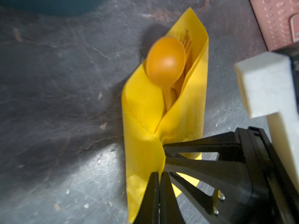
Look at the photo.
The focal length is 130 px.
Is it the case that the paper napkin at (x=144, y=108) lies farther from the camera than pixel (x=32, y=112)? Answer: Yes
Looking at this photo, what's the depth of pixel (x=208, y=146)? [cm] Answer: Approx. 12.0 cm
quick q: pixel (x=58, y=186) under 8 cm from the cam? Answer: No
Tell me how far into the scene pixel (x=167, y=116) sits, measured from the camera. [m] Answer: Approx. 0.134 m
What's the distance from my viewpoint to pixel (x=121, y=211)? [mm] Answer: Approx. 138 mm
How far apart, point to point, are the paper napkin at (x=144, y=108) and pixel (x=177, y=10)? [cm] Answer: Approx. 10.3 cm
